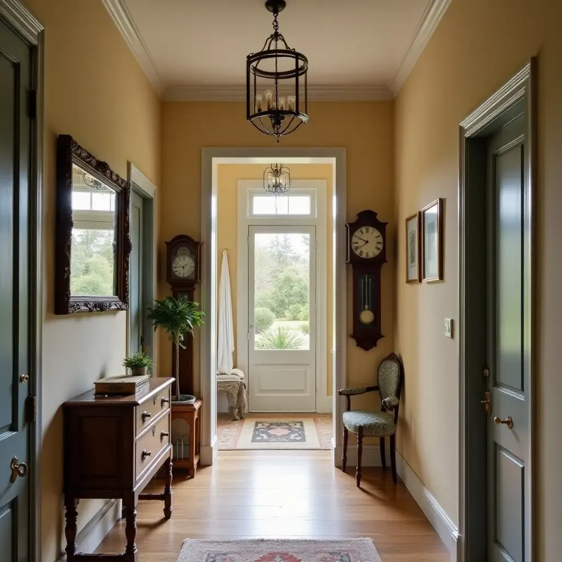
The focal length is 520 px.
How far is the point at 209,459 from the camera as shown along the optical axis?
4426mm

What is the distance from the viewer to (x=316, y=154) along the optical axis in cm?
447

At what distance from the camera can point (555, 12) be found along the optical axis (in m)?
1.80

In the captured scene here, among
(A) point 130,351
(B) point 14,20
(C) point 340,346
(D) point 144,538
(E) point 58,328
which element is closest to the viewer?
(B) point 14,20

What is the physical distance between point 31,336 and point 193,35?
242 cm

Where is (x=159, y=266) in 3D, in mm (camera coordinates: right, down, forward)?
(-1036, -124, 4434)

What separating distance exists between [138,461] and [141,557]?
624 mm

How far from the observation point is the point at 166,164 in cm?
450

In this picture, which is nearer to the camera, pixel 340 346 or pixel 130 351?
pixel 130 351

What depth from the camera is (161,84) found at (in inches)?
170

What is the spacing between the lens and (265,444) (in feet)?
16.4

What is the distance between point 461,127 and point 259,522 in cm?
263

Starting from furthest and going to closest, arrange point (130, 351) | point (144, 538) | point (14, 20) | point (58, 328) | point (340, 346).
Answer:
1. point (340, 346)
2. point (130, 351)
3. point (144, 538)
4. point (58, 328)
5. point (14, 20)

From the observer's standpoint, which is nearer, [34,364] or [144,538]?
[34,364]

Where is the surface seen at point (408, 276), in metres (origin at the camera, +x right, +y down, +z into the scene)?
(0.97, -0.04, 3.94)

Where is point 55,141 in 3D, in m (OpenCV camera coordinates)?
(-1.03, -0.64, 2.38)

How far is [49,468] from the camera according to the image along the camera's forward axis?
2.34m

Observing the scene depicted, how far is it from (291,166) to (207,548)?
4512 millimetres

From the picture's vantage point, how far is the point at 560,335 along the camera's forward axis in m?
1.77

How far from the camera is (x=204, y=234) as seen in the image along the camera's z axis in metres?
4.48

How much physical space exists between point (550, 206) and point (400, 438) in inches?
109

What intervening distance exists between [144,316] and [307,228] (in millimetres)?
2766

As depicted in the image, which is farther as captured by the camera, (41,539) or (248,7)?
(248,7)
